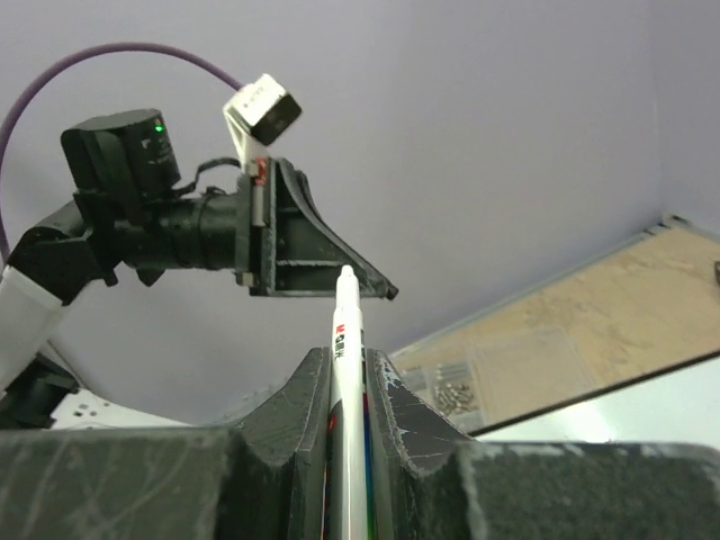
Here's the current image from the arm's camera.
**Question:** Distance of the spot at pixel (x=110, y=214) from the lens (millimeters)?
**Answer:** About 363 millimeters

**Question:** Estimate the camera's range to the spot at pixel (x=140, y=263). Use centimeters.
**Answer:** About 38 centimeters

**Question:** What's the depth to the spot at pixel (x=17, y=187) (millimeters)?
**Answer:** About 642 millimeters

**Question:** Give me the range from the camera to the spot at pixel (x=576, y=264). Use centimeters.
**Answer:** About 89 centimeters

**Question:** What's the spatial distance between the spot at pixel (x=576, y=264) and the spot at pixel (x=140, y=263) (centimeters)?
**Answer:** About 76 centimeters

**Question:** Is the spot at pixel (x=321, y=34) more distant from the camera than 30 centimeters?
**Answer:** Yes

